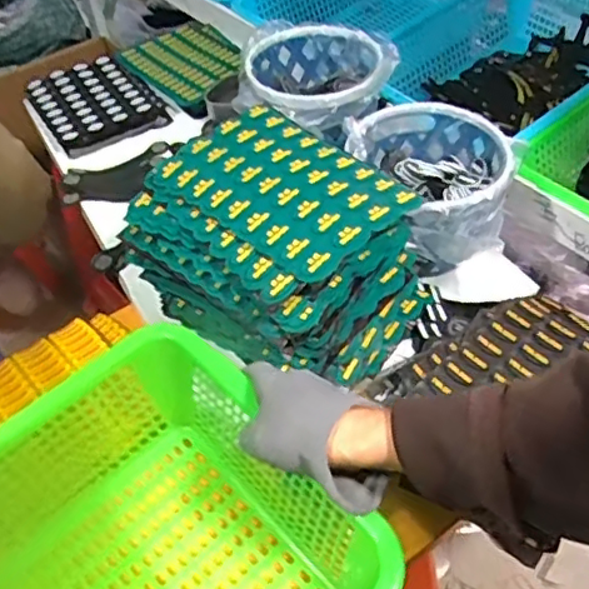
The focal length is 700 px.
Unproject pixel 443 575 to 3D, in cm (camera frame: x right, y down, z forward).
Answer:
(20.2, 38.2, 95.4)

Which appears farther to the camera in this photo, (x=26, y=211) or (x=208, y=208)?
(x=26, y=211)

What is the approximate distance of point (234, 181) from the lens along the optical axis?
0.591 m

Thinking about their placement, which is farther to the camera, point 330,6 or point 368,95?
point 330,6

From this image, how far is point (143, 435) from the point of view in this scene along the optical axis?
620 millimetres

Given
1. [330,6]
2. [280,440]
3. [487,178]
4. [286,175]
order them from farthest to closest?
1. [330,6]
2. [487,178]
3. [286,175]
4. [280,440]

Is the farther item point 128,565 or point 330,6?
point 330,6

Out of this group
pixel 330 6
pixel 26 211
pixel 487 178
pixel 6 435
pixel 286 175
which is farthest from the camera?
pixel 330 6

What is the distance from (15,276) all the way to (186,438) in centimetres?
69.2

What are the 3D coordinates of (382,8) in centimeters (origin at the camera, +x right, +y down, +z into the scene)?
(15.3, -50.0, 120.5)

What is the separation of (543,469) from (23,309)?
1012 millimetres

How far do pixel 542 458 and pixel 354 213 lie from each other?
0.808 ft

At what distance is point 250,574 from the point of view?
560 millimetres

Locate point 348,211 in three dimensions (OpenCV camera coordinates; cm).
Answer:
(4.3, -6.7, 56.0)

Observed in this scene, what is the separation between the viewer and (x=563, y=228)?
74.5 cm

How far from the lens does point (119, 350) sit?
0.563 m

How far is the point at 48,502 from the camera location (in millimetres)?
587

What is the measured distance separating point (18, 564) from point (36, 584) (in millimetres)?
25

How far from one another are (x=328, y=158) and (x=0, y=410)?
1.289ft

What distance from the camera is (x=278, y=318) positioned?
537 mm

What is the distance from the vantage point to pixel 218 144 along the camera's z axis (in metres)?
0.628

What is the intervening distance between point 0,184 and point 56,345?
0.917ft

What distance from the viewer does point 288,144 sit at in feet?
2.060
